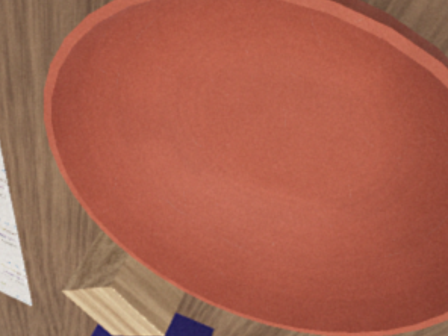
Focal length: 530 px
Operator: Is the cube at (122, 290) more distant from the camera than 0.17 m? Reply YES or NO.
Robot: YES
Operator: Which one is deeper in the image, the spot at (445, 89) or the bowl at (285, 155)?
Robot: The bowl at (285, 155) is further.
